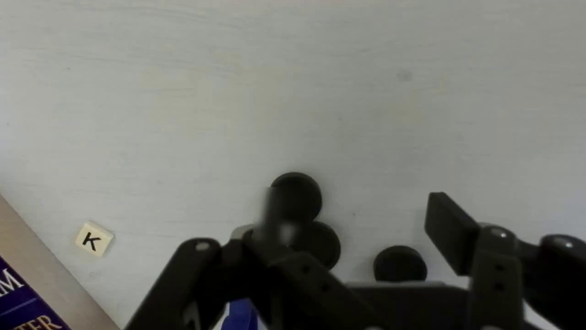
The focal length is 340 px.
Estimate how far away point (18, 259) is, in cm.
20.0
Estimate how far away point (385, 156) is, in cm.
18.5
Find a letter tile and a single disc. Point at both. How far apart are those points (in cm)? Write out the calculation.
Letter tile: pixel (94, 239), depth ≈ 21.5 cm
Single disc: pixel (401, 264), depth ≈ 19.8 cm
Offset in the image plane ≈ 19.1 cm
Depth offset = 21.5 - 19.8 = 1.7 cm
Total distance = √(offset in the image plane² + depth offset²) = √(19.1² + 1.7²) = 19.2 cm
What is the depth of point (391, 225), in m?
0.200
